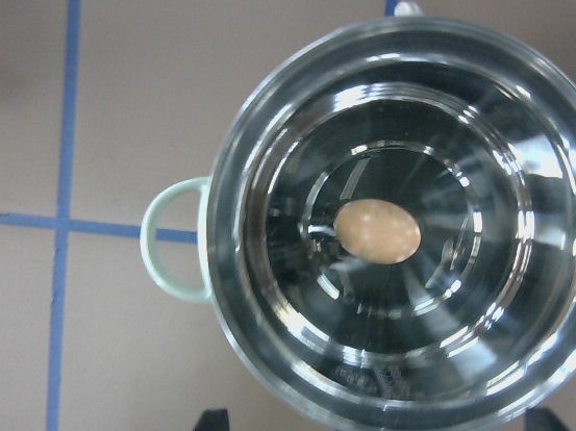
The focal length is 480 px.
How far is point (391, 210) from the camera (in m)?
0.33
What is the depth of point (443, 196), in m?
0.36
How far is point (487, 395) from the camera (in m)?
0.29
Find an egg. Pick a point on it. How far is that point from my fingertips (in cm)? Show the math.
Where the fingertips would meet: pixel (373, 420), depth ~ 16.0 cm
Egg: pixel (376, 230), depth ~ 32.3 cm
Forward = object depth - fingertip depth = 32.3 - 16.0 = 16.3 cm
Right of the fingertips ~ 1.4 cm
Down from the fingertips ~ -6.8 cm
Total distance = sqrt(forward**2 + right**2 + down**2) = sqrt(16.3**2 + 1.4**2 + (-6.8)**2) = 17.7 cm
